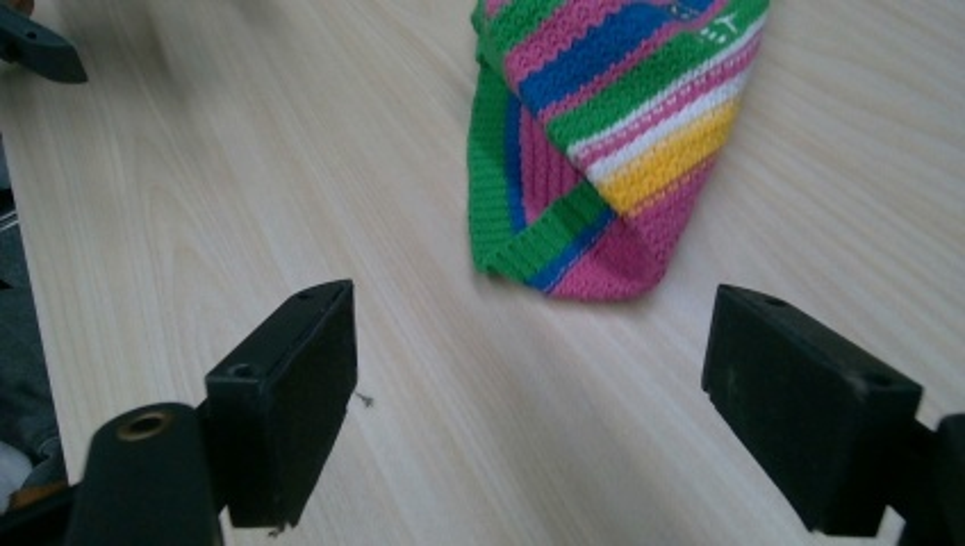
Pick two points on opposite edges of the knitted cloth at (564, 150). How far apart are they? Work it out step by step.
Physical span: about 10.2 cm
Opposite edges: (469, 150), (718, 150)
Span in the image = 718 - 469 = 249 px
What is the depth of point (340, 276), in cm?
21.0
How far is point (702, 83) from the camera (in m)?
0.182
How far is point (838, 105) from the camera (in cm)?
20.8
